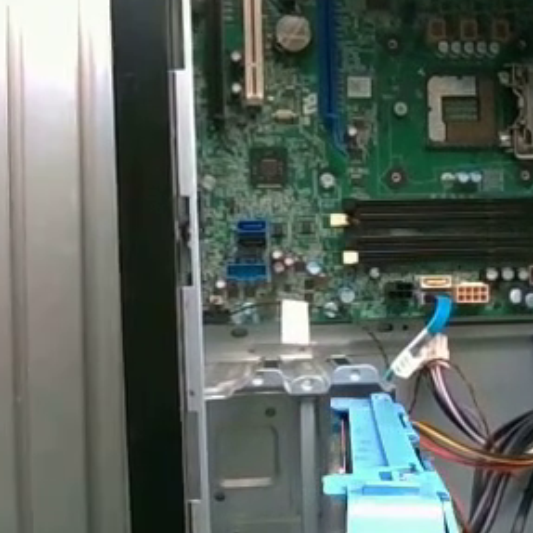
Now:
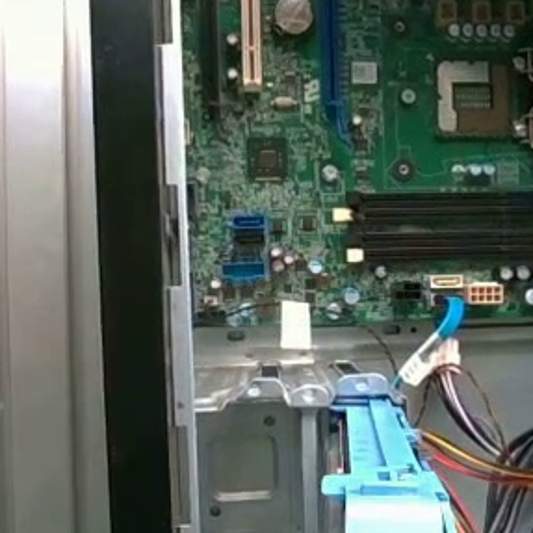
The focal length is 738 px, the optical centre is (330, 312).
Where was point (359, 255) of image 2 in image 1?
[354, 257]
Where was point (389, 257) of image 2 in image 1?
[382, 259]
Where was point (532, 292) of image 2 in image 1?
[516, 292]
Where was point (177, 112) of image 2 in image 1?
[189, 129]
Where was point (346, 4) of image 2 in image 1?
[342, 23]
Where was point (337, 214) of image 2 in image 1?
[333, 219]
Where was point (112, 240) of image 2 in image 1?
[131, 245]
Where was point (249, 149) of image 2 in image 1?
[252, 158]
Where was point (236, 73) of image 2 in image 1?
[240, 87]
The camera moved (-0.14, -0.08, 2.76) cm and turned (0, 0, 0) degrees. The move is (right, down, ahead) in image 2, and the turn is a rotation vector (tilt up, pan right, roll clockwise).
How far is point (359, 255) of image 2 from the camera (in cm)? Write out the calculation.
Same point in image 1: (354, 257)
Lens distortion: small
Corrected for the turn = (354, 257) rotated by (0, 0, 0) degrees = (354, 257)
Disparity in x = 354 - 359 = -5 px, too small to triangulate
Depth: about 37.4 cm
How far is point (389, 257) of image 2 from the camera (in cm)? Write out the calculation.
Same point in image 1: (382, 259)
Lens distortion: small
Corrected for the turn = (382, 259) rotated by (0, 0, 0) degrees = (382, 259)
Disparity in x = 382 - 389 = -7 px, too small to triangulate
Depth: about 38.6 cm
